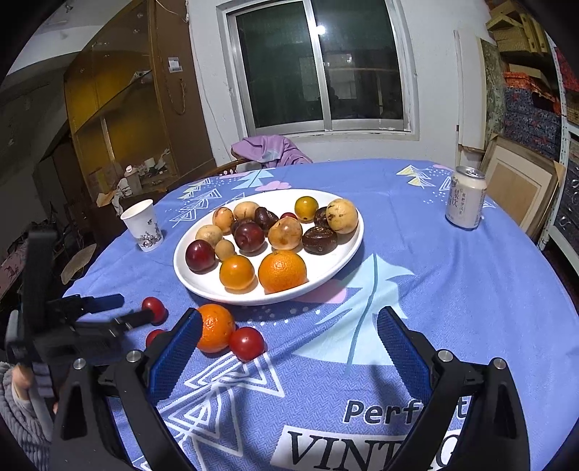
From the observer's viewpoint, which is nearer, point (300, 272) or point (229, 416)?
point (229, 416)

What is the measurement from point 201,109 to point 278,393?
62.98 inches

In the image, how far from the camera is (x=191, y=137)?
1169mm

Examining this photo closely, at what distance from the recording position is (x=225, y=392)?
15.1 cm

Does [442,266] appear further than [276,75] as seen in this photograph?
No

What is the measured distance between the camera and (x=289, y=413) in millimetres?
134

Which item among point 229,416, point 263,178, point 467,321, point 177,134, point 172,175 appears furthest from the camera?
point 172,175

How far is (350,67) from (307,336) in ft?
5.01

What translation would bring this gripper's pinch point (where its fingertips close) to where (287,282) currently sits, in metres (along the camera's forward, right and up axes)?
(0.073, -0.004, 0.004)

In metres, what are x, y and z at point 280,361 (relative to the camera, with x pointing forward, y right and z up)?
(0.171, -0.009, -0.097)

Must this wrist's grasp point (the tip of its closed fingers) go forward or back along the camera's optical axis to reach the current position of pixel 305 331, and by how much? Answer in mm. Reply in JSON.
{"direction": "forward", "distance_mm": 67}

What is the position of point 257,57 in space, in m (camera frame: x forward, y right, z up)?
(1.093, -0.227, 1.294)

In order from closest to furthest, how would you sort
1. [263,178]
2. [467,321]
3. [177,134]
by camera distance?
[467,321] → [263,178] → [177,134]

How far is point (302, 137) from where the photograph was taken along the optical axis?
4.240 feet

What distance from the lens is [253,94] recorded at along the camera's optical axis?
1279mm

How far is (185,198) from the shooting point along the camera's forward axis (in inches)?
22.17

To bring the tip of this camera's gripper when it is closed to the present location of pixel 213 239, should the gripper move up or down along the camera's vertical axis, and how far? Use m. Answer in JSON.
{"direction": "up", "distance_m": 0.047}

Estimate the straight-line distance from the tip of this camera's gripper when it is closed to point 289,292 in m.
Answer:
0.06

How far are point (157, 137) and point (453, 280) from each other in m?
1.83

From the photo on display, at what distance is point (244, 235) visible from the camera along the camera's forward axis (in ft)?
0.91

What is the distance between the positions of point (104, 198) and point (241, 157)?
113.0 centimetres

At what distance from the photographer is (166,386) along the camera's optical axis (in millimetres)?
66

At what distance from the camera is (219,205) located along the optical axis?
477 millimetres

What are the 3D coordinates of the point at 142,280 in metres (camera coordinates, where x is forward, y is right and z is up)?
(0.293, -0.235, -0.053)

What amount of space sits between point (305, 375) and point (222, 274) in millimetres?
133

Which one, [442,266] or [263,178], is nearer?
[442,266]

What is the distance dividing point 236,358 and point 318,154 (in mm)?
1364
